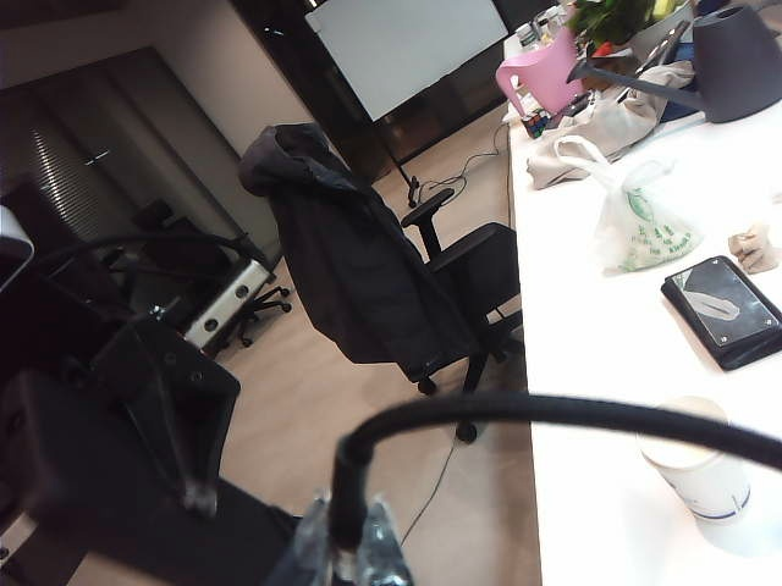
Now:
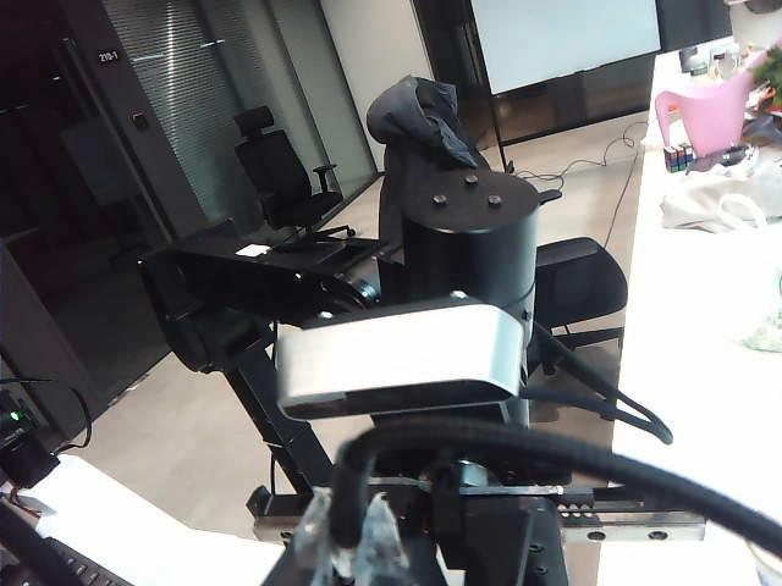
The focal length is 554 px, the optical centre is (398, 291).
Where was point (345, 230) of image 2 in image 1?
[278, 291]
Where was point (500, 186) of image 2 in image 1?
moved
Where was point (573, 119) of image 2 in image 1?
[456, 120]
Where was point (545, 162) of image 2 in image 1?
[444, 168]
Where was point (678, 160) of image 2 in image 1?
[536, 125]
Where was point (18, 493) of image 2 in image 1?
out of view
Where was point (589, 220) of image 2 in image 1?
[497, 207]
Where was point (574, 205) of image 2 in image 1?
[481, 198]
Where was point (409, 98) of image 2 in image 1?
[271, 145]
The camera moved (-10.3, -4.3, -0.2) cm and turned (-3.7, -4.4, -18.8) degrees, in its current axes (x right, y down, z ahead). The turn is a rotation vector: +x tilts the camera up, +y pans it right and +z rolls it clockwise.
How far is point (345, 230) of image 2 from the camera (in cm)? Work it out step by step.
Match in image 1: (278, 291)
Lens distortion: small
Corrected for the turn = (278, 291) rotated by (3.7, 4.4, 18.8) degrees = (333, 225)
Disparity in x = 333 − 345 = -12 px
Pixels from centre = 333 − 398 = -65 px
Depth = (focal length × move right − pixels from centre × move ahead) ÷ disparity = (554 × (-10.3) − (-65) × (-0.2)) ÷ (-12) = (-5706.2 − 13) ÷ (-12) = -5719.2 ÷ (-12) = 476.6 cm
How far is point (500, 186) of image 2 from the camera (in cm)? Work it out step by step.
Match in image 1: it moved, so can't triangulate
Depth ≈ 25.0 cm
